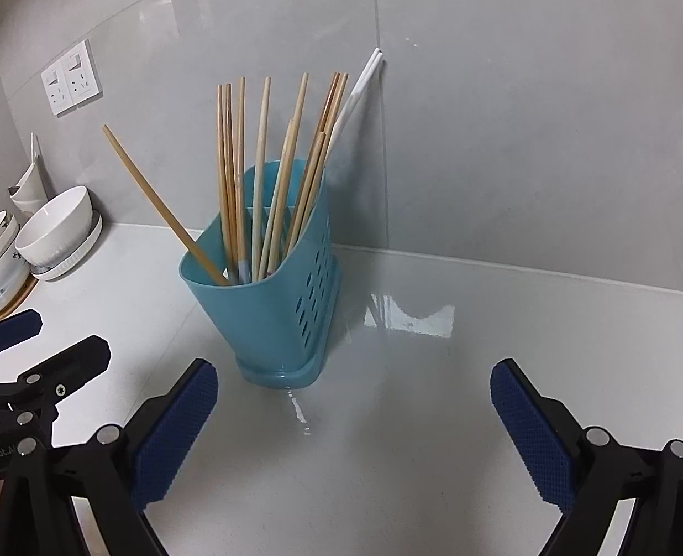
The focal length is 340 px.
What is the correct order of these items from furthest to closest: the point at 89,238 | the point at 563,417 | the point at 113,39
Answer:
the point at 89,238, the point at 113,39, the point at 563,417

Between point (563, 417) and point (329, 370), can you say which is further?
point (329, 370)

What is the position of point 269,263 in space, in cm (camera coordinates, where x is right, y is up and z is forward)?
(-5.6, 1.1, 26.0)

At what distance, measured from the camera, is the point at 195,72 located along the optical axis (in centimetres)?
29.3

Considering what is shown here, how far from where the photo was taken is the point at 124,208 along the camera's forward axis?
50.0cm

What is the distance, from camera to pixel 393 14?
0.211 metres

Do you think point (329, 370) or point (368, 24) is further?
point (329, 370)

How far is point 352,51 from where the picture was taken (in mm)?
245

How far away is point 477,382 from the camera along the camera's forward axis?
270mm

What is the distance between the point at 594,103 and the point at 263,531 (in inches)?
17.17

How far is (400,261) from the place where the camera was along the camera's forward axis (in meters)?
0.383

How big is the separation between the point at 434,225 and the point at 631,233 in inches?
9.03

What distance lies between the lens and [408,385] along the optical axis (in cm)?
27.7

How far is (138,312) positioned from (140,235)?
18.3cm

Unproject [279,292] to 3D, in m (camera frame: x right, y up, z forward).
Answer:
(-0.039, -0.009, 0.211)

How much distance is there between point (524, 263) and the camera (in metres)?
0.346

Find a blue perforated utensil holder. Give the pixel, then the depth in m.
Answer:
(272, 308), 0.213 m

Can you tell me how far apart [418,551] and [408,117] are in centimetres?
35.2
